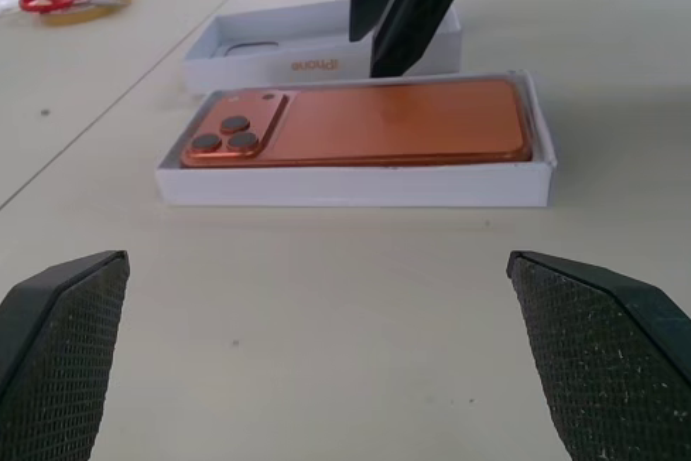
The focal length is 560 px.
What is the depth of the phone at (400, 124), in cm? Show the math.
Actual size ≈ 15.6 cm
Opposite edges: (194, 133), (524, 119)
Apparent size = √((524 − 194)² + (133 − 119)²) = 330 px
Depth = focal length × actual size / apparent size = 560 × 15.6 / 330 = 26.5 cm
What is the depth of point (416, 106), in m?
0.270
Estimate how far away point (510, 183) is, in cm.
22.4
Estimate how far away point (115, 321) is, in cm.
9.6
